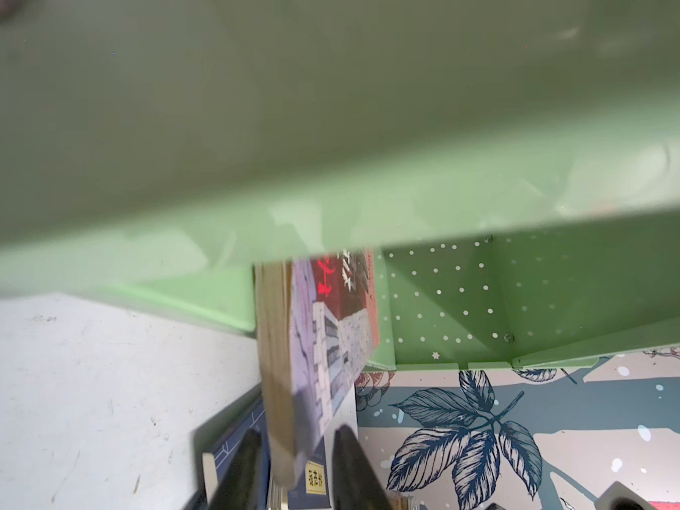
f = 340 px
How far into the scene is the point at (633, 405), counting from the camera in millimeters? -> Depth: 742mm.
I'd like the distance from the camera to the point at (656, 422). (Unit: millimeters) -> It's about 729mm away.
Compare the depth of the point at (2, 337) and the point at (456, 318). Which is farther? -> The point at (456, 318) is the more distant one.
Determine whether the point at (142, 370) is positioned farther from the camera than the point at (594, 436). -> Nope.
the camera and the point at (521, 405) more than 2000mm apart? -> Nope.
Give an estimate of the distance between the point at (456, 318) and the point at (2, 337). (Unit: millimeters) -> approx 474mm
